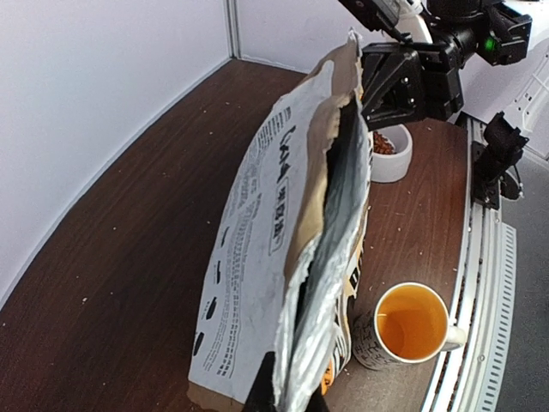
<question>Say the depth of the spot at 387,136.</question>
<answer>56.5cm</answer>
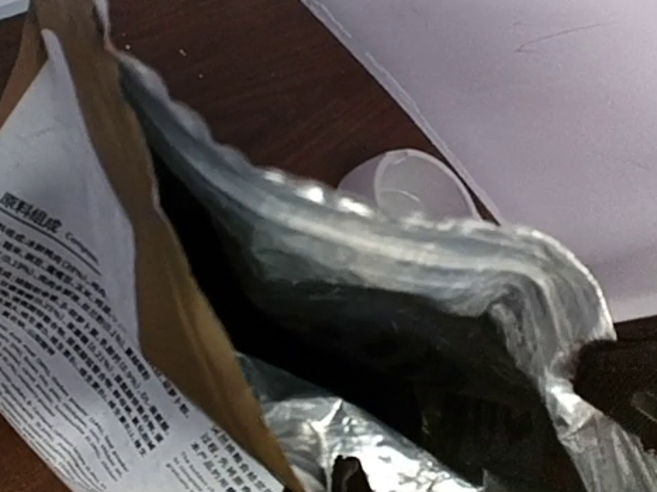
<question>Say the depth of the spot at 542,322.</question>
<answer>10.1cm</answer>
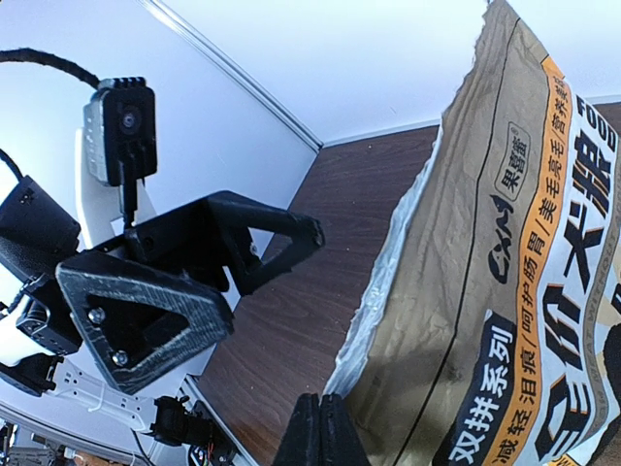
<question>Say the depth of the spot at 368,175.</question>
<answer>67.8cm</answer>
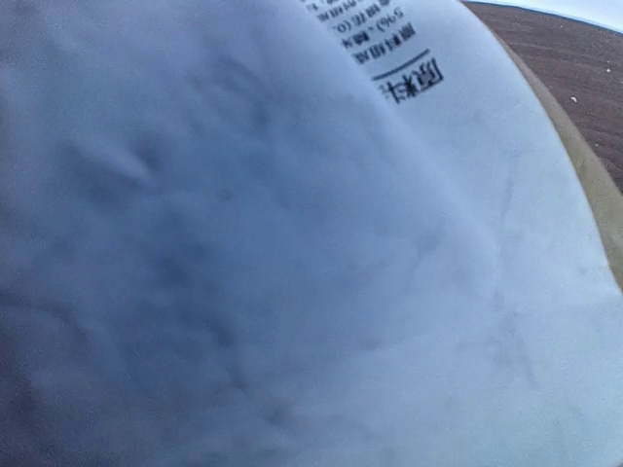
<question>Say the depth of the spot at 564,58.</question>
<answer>24.9cm</answer>
